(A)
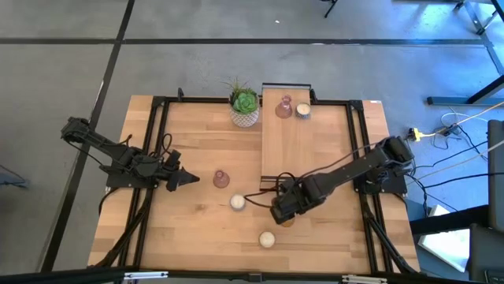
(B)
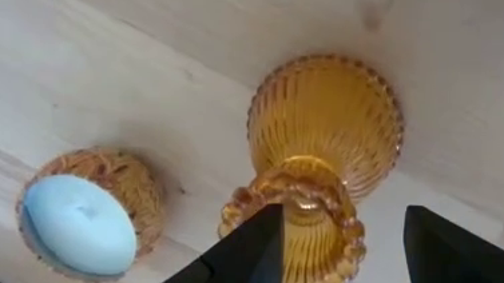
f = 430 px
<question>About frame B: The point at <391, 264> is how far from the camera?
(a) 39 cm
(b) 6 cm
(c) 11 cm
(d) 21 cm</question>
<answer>(d)</answer>
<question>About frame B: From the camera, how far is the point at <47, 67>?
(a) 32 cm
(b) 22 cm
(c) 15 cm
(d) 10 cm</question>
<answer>(b)</answer>
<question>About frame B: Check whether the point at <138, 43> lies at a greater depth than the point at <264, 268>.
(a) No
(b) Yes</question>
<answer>(b)</answer>
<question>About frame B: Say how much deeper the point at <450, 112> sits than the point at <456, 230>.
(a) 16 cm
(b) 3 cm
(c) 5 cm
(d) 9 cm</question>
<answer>(d)</answer>
